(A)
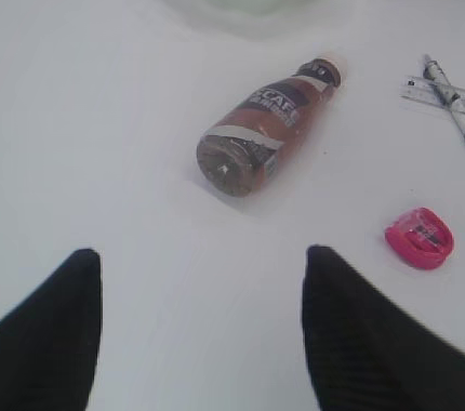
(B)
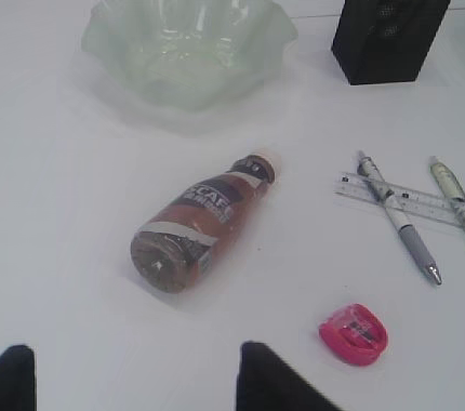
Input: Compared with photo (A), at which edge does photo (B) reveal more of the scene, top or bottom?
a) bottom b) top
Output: b)
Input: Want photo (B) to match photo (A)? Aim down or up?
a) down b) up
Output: a)
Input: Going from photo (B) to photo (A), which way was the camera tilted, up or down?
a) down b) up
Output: a)
